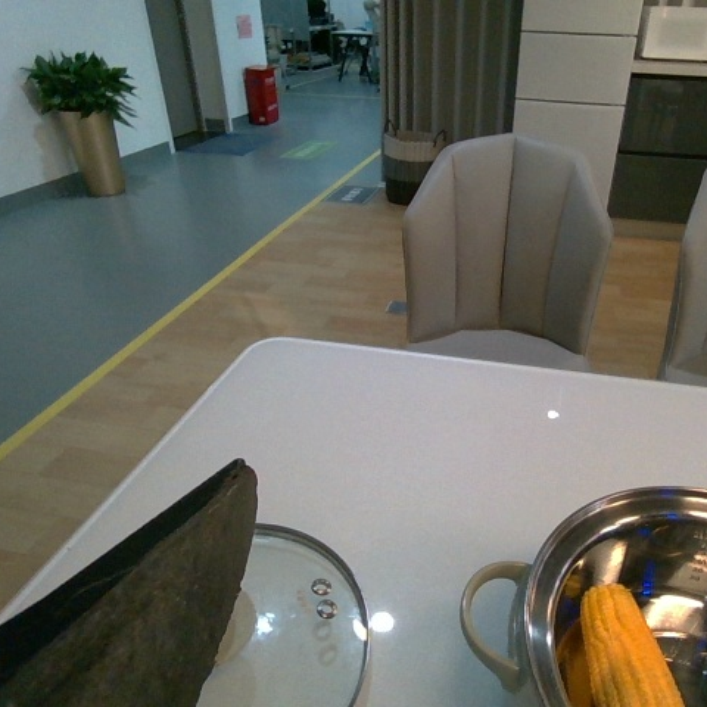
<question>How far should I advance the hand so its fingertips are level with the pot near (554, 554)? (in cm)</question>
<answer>Approx. 18.1cm.</answer>
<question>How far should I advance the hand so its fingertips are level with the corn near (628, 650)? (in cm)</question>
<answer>Approx. 13.0cm.</answer>
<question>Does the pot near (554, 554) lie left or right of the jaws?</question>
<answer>For the pot near (554, 554), it's right.</answer>
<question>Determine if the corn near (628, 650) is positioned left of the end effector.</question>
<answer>No</answer>
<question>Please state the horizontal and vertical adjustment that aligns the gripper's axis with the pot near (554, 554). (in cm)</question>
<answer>Go 6.2cm right and 21.8cm down.</answer>
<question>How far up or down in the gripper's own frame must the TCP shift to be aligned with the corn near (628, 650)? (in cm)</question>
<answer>It's 24.1cm down in the gripper's frame.</answer>
